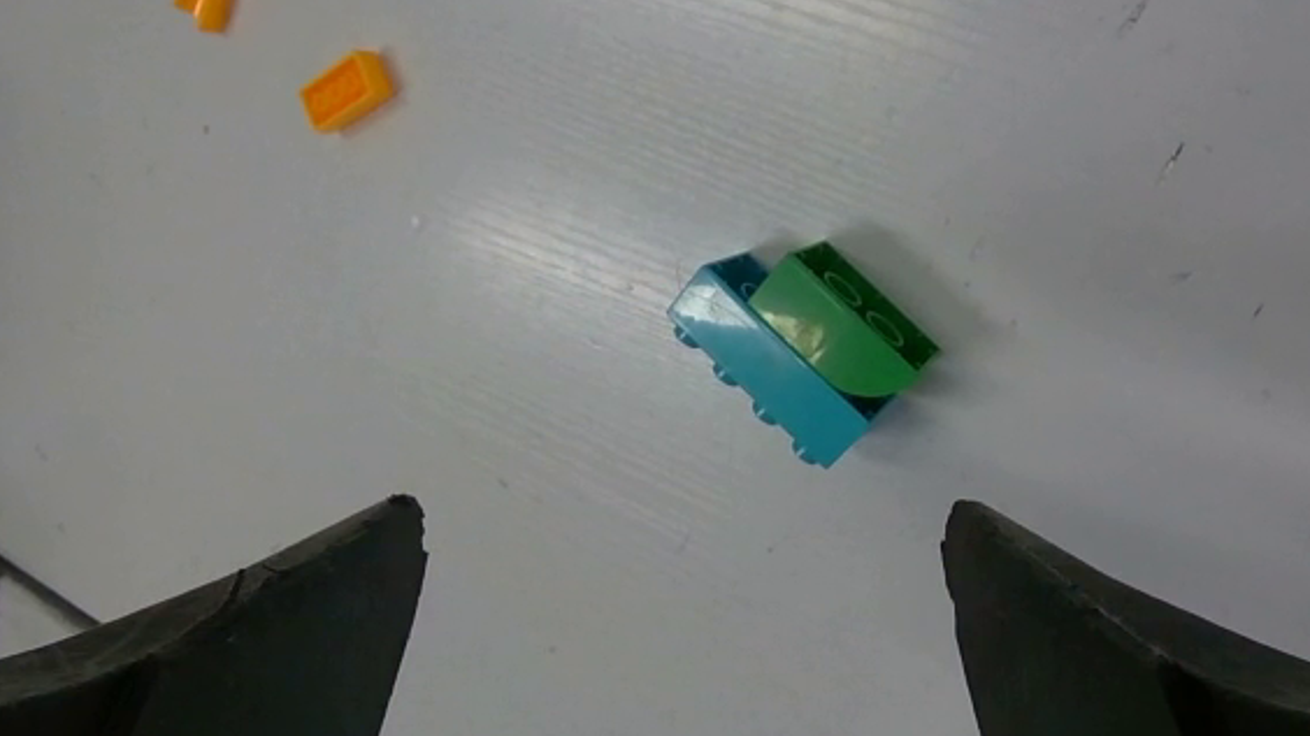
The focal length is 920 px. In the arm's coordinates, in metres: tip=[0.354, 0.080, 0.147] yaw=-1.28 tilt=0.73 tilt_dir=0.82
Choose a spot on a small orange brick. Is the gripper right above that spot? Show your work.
Small orange brick: at (347, 91)
Where the gripper would land: (859, 383)
Error right in the image ≈ -0.189 m
Error up in the image ≈ 0.081 m
Image right, in the arm's axes = (cos(yaw), sin(yaw)) = (cos(-1.28), sin(-1.28)) = (0.287, -0.958)
Image up, in the arm's axes = (-sin(yaw), cos(yaw)) = (0.958, 0.287)
Move = error right * image right + error up * image up = -0.189 * (0.287, -0.958) + 0.081 * (0.958, 0.287) = (0.023, 0.204) m
New position = tip + move = (0.354, 0.080) + (0.023, 0.204) = (0.377, 0.284) m
Distance to move = sqrt(0.023^2 + 0.204^2) = 0.205 m
Lined up (within 0.02 m)? 0.205 >= 0.02, so no
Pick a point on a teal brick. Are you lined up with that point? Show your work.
Teal brick: at (765, 356)
Where the gripper would land: (859, 383)
Error right in the image ≈ -0.027 m
Error up in the image ≈ 0.005 m
Image right, in the arm's axes = (cos(yaw), sin(yaw)) = (cos(-1.28), sin(-1.28)) = (0.287, -0.958)
Image up, in the arm's axes = (-sin(yaw), cos(yaw)) = (0.958, 0.287)
Move = error right * image right + error up * image up = -0.027 * (0.287, -0.958) + 0.005 * (0.958, 0.287) = (-0.003, 0.027) m
New position = tip + move = (0.354, 0.080) + (-0.003, 0.027) = (0.351, 0.107) m
Distance to move = sqrt((-0.003)^2 + 0.027^2) = 0.027 m
Lined up (within 0.02 m)? 0.027 >= 0.02, so no
